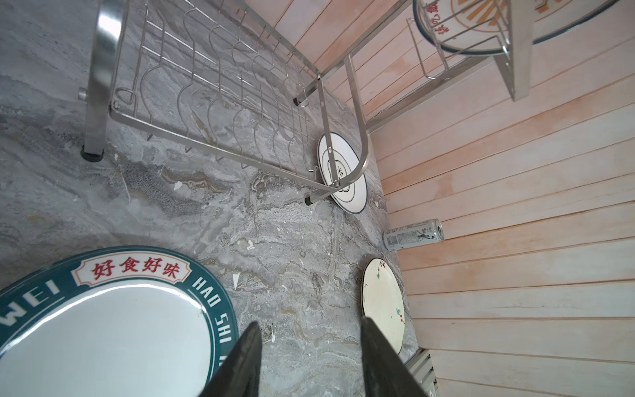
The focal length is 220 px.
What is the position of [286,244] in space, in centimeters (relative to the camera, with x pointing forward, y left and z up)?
(37.4, 4.1, -6.3)

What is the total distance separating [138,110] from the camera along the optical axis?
265 mm

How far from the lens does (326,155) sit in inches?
21.46

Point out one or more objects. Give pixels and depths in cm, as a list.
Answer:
- teal-lettered plate [103,330]: 19.4 cm

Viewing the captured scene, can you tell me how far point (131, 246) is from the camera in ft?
0.678

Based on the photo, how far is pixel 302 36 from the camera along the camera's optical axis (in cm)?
54.3

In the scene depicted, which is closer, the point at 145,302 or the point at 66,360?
the point at 66,360

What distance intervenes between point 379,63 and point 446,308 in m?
0.697

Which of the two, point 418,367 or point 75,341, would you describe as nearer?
point 75,341

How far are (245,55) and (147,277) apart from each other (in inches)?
15.86

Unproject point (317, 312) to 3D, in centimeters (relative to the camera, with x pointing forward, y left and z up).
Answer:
(38.2, -1.1, -17.2)

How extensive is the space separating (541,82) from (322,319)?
0.773 m

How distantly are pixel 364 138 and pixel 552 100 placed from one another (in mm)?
570

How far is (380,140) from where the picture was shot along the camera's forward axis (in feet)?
2.817

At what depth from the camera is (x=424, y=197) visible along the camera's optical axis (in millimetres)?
729

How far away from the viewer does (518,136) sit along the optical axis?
59.3 centimetres

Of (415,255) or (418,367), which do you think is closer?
(418,367)

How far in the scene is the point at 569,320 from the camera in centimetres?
49.6
